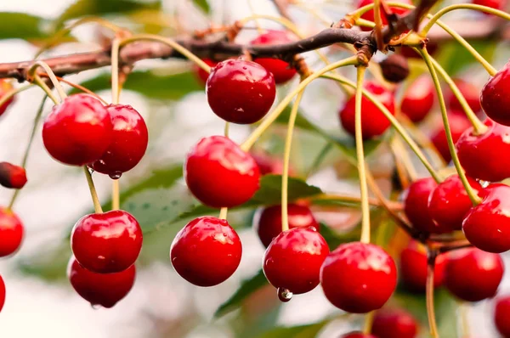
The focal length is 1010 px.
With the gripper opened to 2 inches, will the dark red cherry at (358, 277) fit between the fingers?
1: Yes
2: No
1
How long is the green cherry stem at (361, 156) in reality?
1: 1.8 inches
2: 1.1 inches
1
